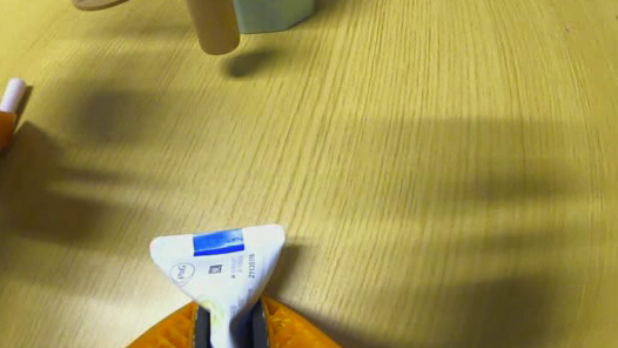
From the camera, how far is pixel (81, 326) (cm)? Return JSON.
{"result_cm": 14.0}
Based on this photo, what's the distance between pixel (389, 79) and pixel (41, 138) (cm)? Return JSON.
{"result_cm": 21.0}
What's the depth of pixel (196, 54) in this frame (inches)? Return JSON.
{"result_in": 8.3}
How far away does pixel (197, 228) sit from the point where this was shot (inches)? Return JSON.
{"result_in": 6.4}
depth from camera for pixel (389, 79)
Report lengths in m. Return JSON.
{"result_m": 0.199}
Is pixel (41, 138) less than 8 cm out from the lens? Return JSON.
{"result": false}
